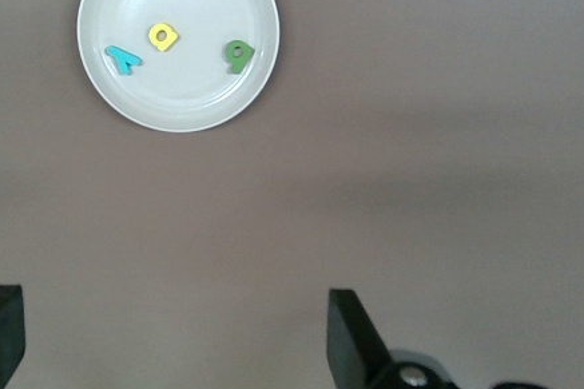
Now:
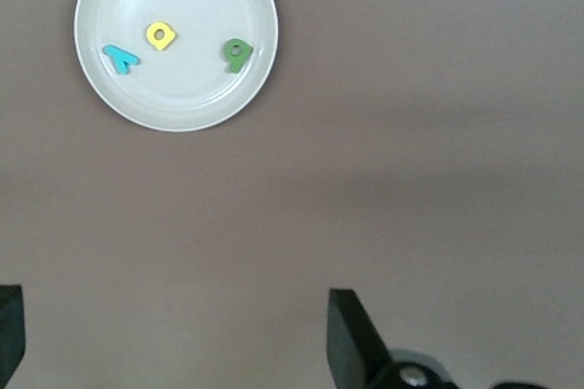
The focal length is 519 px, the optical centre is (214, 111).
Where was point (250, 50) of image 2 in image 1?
[251, 51]
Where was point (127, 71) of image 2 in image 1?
[129, 72]
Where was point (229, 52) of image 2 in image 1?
[230, 54]
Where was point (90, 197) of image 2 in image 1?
[91, 197]
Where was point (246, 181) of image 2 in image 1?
[247, 181]
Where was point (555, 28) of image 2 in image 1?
[554, 31]
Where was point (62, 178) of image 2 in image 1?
[64, 178]
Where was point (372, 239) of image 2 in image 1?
[372, 240]
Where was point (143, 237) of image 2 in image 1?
[144, 237]
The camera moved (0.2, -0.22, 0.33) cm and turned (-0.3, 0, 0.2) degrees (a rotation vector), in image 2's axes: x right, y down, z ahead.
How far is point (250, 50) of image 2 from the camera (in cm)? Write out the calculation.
Match in image 1: (251, 51)
Lens distortion: small
Without the rotation = (251, 51) rotated by (0.3, 0, -0.2) degrees = (251, 48)
Shift in y = 48 - 50 = -2 px, too small to triangulate
Depth by eye ~ 52.2 cm
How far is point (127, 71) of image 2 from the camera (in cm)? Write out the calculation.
Match in image 1: (129, 72)
Lens distortion: small
Without the rotation = (129, 72) rotated by (0.3, 0, -0.2) degrees = (129, 70)
Shift in x = 129 - 127 = 2 px, too small to triangulate
Depth by eye ~ 53.1 cm
